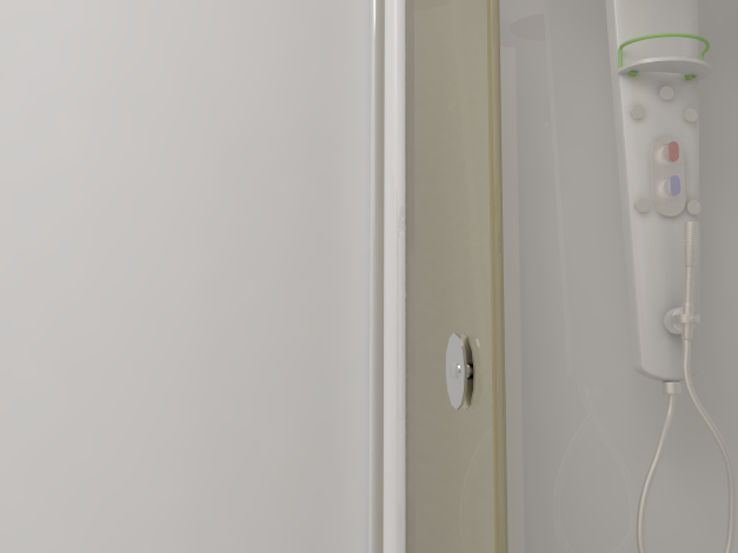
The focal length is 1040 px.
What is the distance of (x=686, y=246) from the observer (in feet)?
6.10

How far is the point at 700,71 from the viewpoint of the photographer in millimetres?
1962

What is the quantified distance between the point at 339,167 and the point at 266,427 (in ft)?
1.72

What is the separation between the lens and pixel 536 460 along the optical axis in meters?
2.04

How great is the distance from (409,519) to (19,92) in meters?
1.07

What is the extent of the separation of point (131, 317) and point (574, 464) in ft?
2.95

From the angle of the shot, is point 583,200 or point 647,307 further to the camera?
point 583,200

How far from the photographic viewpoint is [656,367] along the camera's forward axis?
6.26ft

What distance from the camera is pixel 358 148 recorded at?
2072mm

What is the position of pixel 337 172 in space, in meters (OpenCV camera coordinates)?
(-0.06, -0.21, 2.06)

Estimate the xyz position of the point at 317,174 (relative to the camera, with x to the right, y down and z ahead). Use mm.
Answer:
(-102, -201, 2050)

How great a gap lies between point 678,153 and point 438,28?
587 mm

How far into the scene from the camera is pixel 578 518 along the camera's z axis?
204 cm

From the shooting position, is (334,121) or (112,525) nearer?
(112,525)

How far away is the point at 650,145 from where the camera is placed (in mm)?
1961

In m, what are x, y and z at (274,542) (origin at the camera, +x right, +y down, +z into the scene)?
(-0.17, 0.49, 1.95)

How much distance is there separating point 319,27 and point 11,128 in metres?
0.63

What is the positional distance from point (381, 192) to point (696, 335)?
646mm

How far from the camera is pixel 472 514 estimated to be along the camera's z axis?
1475 millimetres

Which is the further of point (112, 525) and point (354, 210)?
point (354, 210)

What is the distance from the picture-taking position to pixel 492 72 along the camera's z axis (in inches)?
59.4
